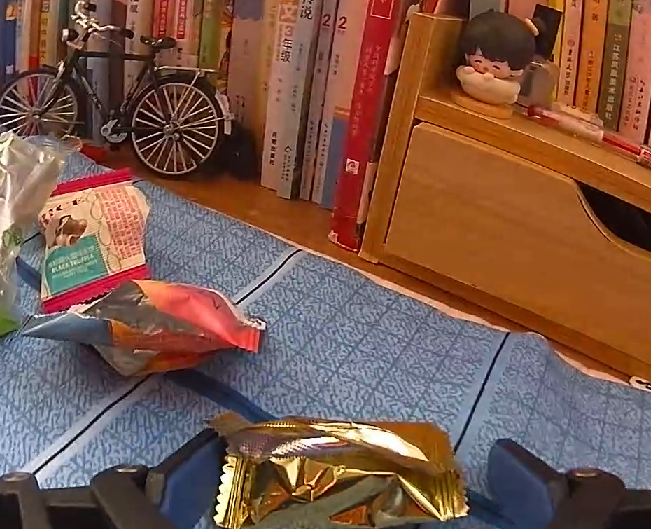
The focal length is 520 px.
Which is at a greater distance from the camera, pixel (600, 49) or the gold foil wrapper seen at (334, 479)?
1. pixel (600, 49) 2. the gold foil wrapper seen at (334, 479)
1.
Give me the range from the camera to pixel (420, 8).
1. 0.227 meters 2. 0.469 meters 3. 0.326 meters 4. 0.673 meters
1.
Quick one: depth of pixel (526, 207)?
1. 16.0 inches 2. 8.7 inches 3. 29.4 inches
2.
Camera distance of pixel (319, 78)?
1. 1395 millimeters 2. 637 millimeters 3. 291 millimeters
3.
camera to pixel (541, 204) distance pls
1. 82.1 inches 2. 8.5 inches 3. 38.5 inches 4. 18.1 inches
2.
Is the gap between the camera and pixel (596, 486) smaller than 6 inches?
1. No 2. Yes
2.
